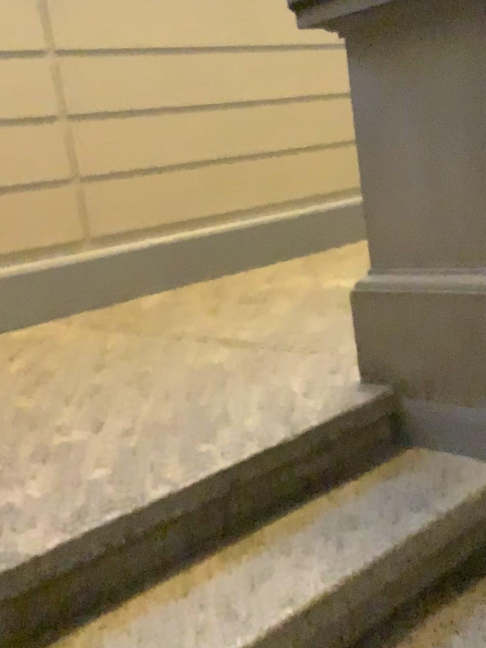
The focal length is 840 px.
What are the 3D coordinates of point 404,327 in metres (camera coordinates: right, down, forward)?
(0.40, 0.01, 2.07)

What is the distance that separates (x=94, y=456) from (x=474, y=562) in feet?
2.89

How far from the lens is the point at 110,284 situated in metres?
4.24

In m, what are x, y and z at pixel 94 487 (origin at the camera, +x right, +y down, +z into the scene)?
(-0.31, 0.34, 1.76)

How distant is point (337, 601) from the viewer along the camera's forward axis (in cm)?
156

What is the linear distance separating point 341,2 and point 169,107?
2.73 metres

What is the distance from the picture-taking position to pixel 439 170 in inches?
76.0

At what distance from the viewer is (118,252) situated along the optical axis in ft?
14.1

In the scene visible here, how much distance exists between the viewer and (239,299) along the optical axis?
377 cm

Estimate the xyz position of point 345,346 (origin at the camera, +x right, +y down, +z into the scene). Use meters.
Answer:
(0.32, 0.07, 2.66)

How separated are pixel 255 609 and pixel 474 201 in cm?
101

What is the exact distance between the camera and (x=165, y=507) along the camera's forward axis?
1690mm

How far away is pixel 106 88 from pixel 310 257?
1.46 meters

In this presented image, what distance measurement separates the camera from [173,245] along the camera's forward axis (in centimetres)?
452

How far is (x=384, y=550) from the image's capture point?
163cm

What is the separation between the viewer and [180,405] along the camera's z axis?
228 centimetres
